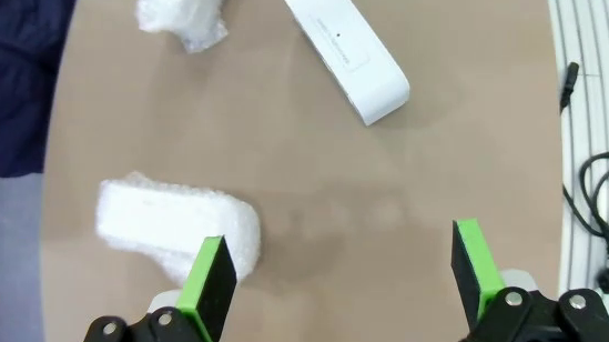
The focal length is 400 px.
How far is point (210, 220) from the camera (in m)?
0.30
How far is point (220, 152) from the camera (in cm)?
39.6
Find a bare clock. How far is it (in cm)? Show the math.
Location: (347, 47)
Endpoints: (324, 63), (373, 30)
Apparent size = sqrt((373 - 324)^2 + (63 - 30)^2) = 59 px
True size: about 4.9 cm
Distance = focal length * true size / apparent size = 400 * 4.9 / 59 = 33.2 cm
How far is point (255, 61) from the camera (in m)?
0.41
